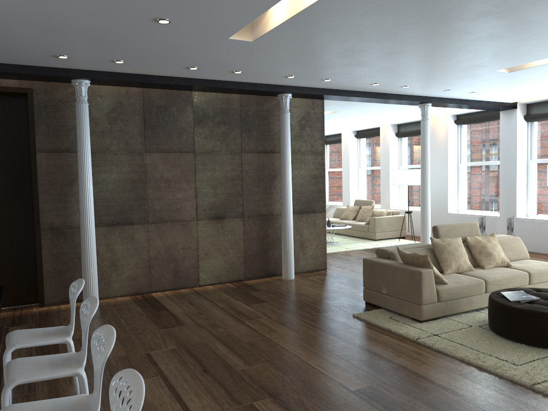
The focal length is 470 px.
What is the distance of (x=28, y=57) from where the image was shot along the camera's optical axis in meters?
5.23

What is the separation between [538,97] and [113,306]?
8280 millimetres

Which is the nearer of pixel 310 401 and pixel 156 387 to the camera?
pixel 310 401

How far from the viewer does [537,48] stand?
5.37 meters

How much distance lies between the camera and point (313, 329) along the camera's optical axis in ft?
16.5

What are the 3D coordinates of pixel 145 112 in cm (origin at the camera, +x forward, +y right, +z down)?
(665, -180, -131)

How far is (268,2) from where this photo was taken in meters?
3.75

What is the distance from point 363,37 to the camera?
4759mm

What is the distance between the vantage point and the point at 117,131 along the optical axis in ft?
21.3

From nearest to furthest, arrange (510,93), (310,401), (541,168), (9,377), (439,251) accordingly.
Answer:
(9,377), (310,401), (439,251), (510,93), (541,168)

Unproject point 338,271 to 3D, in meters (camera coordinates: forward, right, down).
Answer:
(8.07, 1.10, 1.11)

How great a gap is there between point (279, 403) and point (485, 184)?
8.98 m

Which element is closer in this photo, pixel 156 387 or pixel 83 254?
pixel 156 387

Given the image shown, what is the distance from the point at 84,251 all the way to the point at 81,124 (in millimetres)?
1607

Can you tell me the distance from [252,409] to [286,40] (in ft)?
11.3

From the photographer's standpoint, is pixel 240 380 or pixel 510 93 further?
pixel 510 93

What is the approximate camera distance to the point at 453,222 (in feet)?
36.8

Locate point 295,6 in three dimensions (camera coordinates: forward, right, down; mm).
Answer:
(4053, 181, -1698)

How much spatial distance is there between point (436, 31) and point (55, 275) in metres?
5.39

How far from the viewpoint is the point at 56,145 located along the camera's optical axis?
6142mm

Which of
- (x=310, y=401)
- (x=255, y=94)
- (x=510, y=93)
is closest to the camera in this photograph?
(x=310, y=401)

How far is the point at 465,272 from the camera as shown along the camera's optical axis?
587 cm

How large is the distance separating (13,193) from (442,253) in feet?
18.1
